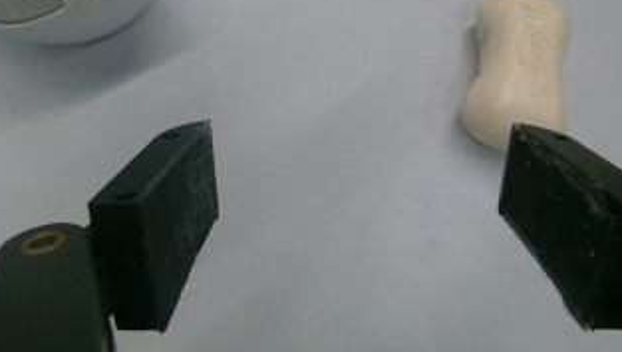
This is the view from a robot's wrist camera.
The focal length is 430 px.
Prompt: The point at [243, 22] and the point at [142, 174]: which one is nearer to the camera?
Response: point at [142, 174]

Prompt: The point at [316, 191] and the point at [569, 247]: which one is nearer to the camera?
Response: point at [569, 247]

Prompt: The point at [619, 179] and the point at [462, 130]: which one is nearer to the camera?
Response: point at [619, 179]

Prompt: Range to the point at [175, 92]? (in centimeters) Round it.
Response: 21

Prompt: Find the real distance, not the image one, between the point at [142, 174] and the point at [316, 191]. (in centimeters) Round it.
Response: 12

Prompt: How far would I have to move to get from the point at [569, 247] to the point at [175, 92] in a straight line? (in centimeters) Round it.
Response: 18

